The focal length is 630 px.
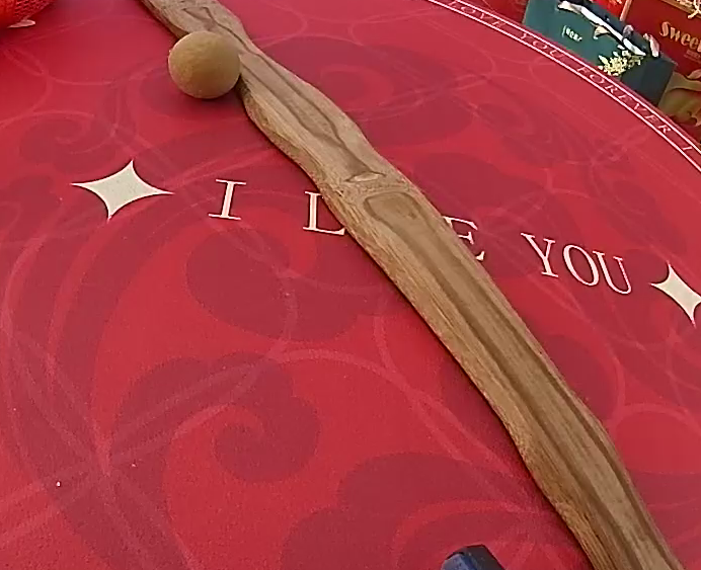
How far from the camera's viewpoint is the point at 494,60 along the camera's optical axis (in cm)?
30.6

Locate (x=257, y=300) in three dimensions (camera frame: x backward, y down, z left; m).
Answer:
(-0.154, 0.004, 0.023)

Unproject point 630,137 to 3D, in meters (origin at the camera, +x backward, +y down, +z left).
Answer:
(-0.285, -0.075, -0.142)

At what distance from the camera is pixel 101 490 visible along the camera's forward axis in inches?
4.32

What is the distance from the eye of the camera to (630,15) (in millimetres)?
1152

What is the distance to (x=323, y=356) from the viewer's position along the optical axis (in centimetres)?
14.6

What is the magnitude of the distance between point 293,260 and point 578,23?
1.140m

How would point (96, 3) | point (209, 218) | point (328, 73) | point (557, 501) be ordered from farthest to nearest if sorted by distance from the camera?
point (96, 3) → point (328, 73) → point (209, 218) → point (557, 501)

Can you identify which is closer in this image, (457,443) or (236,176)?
(457,443)

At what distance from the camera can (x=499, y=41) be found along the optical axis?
329mm

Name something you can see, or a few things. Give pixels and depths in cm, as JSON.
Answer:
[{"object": "wooden strip", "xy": [432, 275], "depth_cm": 16.2}]

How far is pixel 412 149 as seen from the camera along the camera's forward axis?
220 mm

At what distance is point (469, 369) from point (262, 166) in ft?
0.299

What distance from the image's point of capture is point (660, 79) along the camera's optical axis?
106.3 centimetres

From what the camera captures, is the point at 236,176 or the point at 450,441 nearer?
the point at 450,441

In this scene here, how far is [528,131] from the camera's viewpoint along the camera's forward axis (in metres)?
0.255

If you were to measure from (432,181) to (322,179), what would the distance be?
4.3 cm

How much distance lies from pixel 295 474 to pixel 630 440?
0.300 ft
